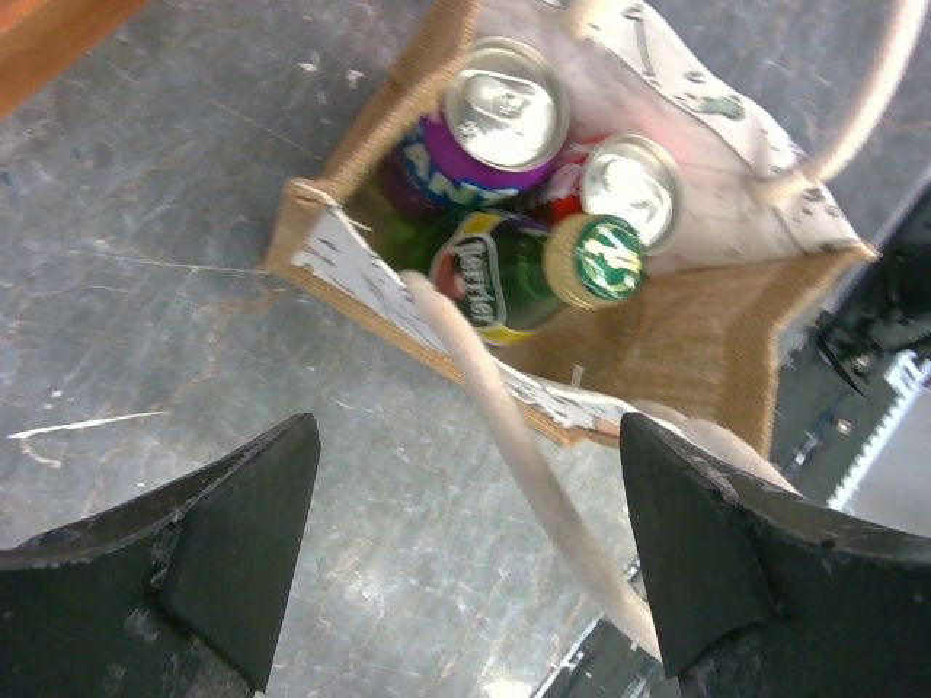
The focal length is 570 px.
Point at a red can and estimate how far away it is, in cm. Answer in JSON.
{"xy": [626, 178], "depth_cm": 24.8}
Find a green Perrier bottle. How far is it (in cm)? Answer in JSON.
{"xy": [509, 269], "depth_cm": 20.2}
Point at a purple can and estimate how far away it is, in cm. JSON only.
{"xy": [492, 144], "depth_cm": 22.9}
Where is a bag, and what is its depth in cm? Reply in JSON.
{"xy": [764, 243], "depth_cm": 27.9}
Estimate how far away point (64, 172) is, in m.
0.275
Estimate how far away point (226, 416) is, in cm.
30.3
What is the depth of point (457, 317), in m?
0.166
